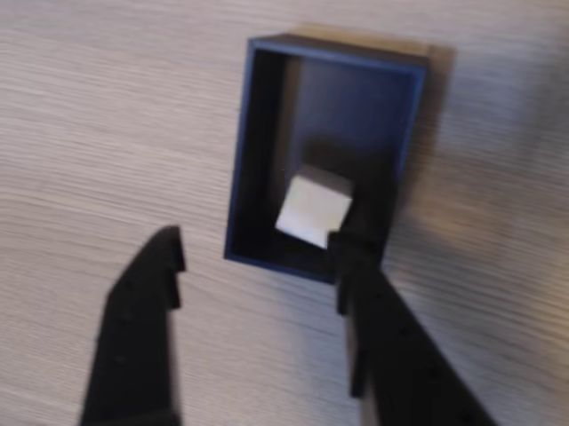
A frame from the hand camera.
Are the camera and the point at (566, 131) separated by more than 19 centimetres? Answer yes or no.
no
